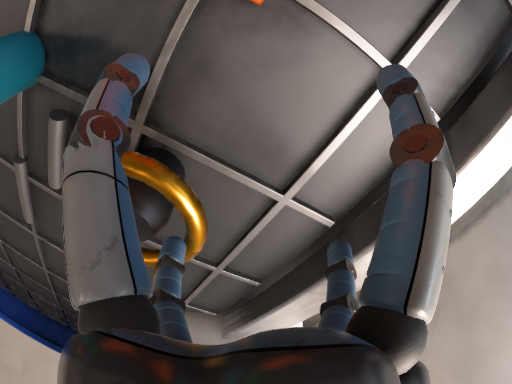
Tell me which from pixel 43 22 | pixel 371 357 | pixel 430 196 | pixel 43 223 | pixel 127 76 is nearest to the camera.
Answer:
pixel 371 357

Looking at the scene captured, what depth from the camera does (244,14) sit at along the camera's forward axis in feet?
0.443

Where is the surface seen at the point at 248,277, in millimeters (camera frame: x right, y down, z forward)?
(-10, 111, 314)

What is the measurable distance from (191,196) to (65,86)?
0.149 metres

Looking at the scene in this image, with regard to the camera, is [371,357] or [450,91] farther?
[450,91]

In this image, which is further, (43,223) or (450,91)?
(43,223)

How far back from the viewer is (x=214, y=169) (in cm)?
21.5

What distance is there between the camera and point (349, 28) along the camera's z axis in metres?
0.129

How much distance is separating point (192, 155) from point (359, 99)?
0.450ft

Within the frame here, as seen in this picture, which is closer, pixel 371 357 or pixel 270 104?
pixel 371 357

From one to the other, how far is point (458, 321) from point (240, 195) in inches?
72.71

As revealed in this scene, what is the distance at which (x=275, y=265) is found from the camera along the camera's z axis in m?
0.303

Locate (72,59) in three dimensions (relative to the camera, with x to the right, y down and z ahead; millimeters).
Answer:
(-150, -109, 147)

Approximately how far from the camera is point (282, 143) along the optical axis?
0.645ft

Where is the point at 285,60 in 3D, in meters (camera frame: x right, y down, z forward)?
(0.020, -0.090, 0.155)

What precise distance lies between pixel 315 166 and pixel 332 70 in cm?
7.7

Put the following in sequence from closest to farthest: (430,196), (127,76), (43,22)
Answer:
1. (430,196)
2. (127,76)
3. (43,22)

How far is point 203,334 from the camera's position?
0.384m

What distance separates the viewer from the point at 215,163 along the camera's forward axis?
20.0 centimetres

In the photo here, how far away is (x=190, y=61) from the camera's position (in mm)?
156

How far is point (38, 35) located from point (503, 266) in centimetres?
207.2

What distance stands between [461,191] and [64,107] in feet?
1.169

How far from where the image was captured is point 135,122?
0.582 feet
